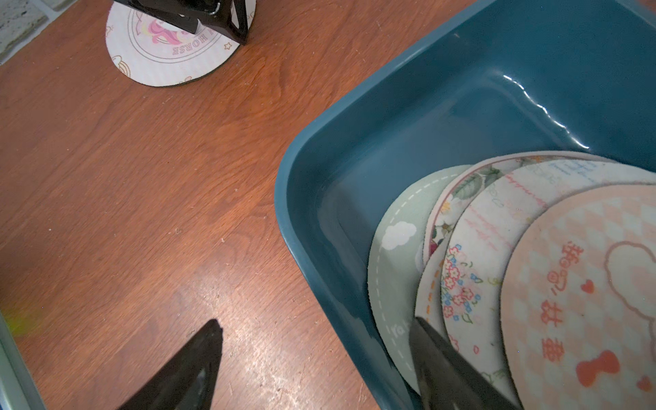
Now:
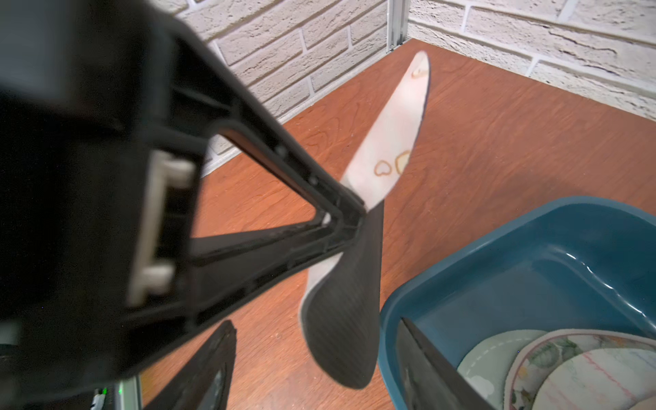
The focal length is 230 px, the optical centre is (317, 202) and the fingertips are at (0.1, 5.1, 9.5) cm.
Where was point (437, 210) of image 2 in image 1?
[366, 48]
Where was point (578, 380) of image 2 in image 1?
[498, 200]
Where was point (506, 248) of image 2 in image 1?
[435, 80]
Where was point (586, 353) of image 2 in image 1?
[508, 174]
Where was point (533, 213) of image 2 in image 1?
[464, 13]
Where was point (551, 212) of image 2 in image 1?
[489, 7]
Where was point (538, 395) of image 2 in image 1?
[458, 223]
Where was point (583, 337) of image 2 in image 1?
[506, 162]
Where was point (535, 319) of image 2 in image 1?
[462, 154]
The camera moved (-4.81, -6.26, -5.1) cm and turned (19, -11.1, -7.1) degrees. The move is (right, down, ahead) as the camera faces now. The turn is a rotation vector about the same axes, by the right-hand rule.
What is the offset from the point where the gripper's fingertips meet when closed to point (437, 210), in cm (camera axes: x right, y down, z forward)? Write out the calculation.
In image 1: (366, 48)
Lens distortion: small, but non-square pixels can throw off triangulation
Depth ≈ 29.6 cm
Right of the camera = (x − centre x) × depth ÷ focal length = (437 − 317) × 29.6 ÷ 230 = 15.4 cm
Down from the camera = (y − centre y) × depth ÷ focal length = (210 − 202) × 29.6 ÷ 230 = 1.0 cm
From the fingertips = (right, down, depth) − fingertips = (15.4, 1.0, 29.6) − (0.1, 5.1, 9.5) = (15.3, -4.1, 20.1) cm
Would closing now pinch that exact spot? no
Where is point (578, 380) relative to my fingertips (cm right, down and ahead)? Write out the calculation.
In image 1: (498, 200)
Lens distortion: small, but non-square pixels can throw off triangulation
Depth ≈ 18.5 cm
Right of the camera ≈ 21.1 cm
Down from the camera ≈ 13.4 cm
From the fingertips = (right, down, depth) − fingertips = (21.1, 13.4, 18.5) − (0.1, 5.1, 9.5) = (21.0, 8.3, 9.0) cm
Would closing now pinch that exact spot? no
